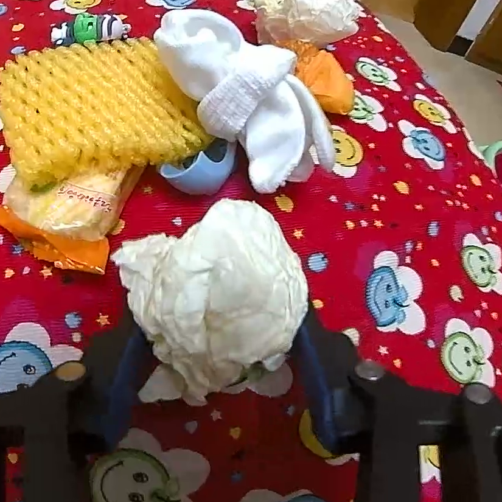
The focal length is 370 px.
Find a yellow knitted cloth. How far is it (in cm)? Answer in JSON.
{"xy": [103, 108], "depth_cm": 12.5}
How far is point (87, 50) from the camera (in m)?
0.136
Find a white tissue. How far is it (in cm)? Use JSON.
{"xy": [218, 300], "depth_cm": 9.0}
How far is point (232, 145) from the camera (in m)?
0.153
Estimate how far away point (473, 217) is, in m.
0.188
